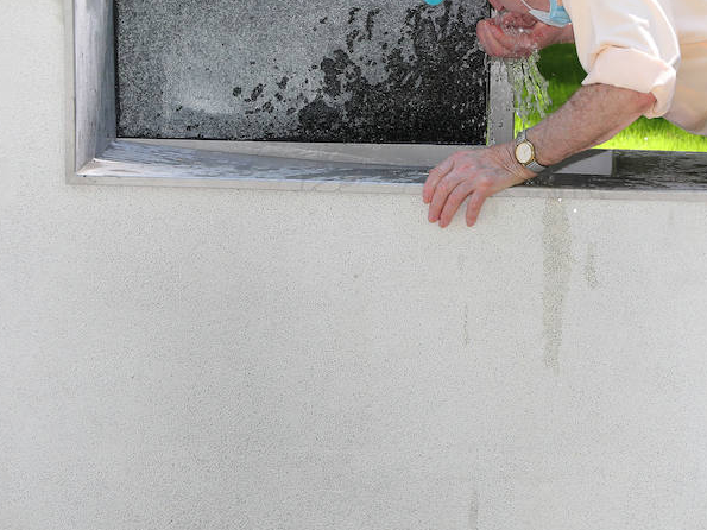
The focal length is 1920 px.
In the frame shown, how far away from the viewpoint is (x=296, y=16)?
4066mm

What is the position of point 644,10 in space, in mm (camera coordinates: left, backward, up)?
(-494, -3241, 433)

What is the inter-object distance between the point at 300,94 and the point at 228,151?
0.22m

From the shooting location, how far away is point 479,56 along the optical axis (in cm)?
408

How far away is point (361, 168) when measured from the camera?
149 inches

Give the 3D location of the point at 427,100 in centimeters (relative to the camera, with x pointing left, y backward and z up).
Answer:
(-16, -410, 35)

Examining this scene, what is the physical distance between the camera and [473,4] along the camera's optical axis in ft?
13.3

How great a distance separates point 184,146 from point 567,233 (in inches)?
35.9

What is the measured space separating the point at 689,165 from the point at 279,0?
933mm

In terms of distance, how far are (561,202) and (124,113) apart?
1.07 metres

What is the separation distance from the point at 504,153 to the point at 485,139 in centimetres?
70

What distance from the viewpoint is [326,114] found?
4.11m

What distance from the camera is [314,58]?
409cm

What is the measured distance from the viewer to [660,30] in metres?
3.25

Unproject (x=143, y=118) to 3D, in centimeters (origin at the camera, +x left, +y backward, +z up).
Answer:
(45, -411, 31)

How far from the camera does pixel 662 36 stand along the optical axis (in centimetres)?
326

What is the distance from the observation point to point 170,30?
408 centimetres
